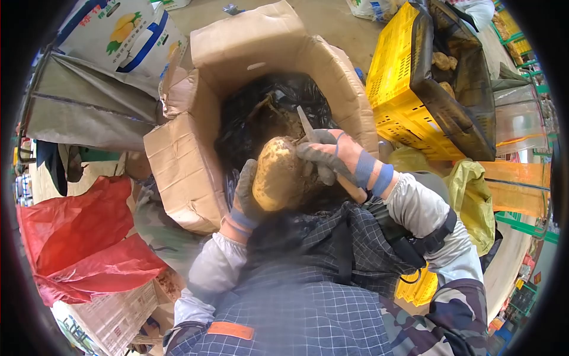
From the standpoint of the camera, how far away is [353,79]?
1.159 ft

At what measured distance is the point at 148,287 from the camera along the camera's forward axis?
736 mm

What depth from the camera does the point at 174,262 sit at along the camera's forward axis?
0.37 metres

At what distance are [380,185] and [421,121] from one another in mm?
399

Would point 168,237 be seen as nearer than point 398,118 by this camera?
Yes

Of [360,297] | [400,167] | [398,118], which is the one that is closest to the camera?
[360,297]

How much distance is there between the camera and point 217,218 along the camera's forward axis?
1.159ft

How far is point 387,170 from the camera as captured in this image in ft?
0.78

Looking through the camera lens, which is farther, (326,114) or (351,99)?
(326,114)

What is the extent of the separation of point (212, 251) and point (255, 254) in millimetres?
108

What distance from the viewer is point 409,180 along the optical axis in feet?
0.74

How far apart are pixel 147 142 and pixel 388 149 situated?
34.11 inches

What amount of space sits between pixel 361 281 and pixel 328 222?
0.15 metres

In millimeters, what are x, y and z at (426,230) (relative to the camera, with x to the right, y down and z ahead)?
(208, 74, 210)

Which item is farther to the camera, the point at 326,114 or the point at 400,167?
the point at 400,167

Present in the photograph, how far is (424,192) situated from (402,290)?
80.8 cm

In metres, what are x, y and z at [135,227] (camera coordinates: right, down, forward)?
(-0.402, 0.121, 0.347)

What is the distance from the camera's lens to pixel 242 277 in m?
0.34

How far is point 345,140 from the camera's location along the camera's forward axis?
0.26 meters

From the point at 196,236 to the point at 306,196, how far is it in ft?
1.06

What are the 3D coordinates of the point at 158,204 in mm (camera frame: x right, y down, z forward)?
(-325, 57, 373)

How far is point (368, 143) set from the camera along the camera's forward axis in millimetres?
374

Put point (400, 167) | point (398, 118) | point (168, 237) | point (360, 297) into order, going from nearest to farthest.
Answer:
point (360, 297), point (168, 237), point (398, 118), point (400, 167)
